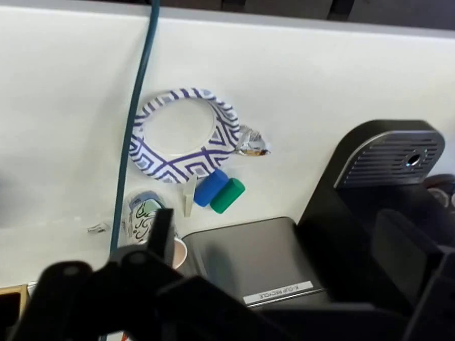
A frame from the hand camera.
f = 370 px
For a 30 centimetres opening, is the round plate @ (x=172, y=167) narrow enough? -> Yep.
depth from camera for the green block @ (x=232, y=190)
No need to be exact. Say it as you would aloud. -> Sixty-one centimetres.
